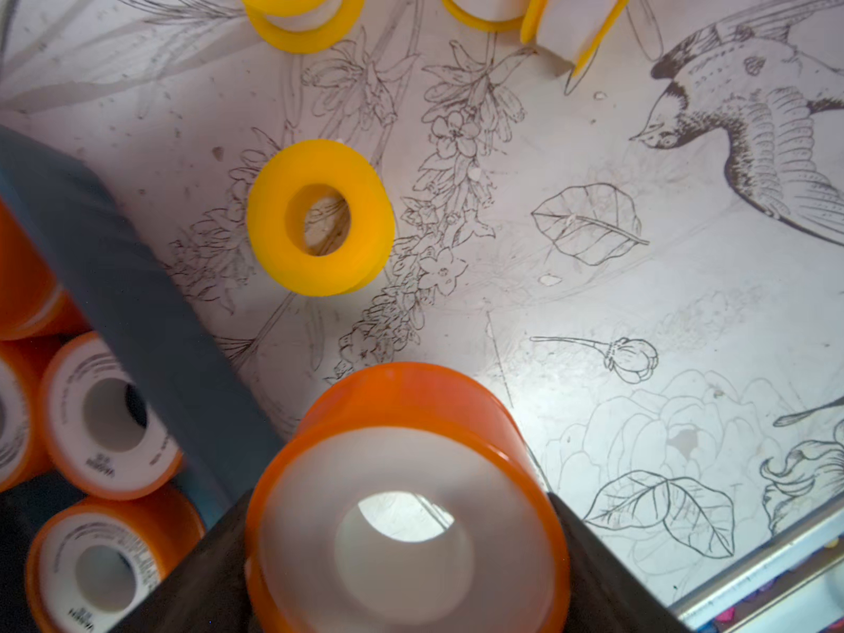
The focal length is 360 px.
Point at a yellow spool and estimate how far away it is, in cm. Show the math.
Location: (311, 168)
Endpoints: (253, 248), (385, 191)
Size in pixels = sqrt((385 - 253)^2 + (248 - 191)^2) = 144 px
Real size: about 5.7 cm
Depth = focal length * real size / size in pixels = 360 * 5.7 / 144 = 14.2 cm
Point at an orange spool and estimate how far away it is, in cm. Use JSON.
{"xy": [104, 552], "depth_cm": 16.4}
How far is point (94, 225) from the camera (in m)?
0.136
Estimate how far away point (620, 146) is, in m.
0.152
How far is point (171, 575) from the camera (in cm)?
6.1
